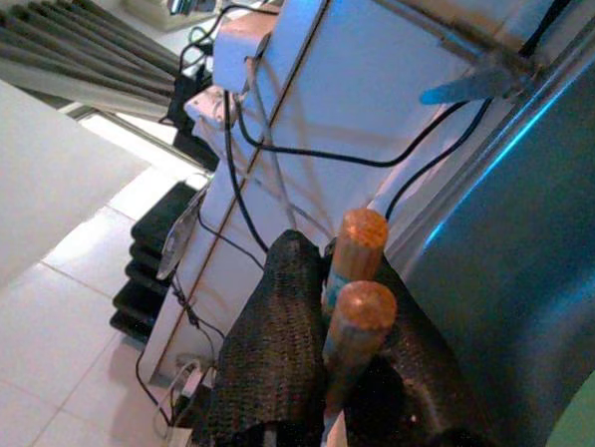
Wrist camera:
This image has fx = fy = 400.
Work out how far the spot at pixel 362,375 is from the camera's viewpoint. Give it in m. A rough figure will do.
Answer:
0.07 metres, roughly.
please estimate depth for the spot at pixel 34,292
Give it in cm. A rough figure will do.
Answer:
Approximately 97 centimetres.
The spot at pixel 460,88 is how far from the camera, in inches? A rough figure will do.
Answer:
Its depth is about 13 inches.
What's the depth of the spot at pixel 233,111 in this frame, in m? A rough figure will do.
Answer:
0.50 metres, roughly.
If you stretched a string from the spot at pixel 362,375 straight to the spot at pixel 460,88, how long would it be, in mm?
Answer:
Just about 332 millimetres.
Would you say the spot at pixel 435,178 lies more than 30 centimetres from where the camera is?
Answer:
yep
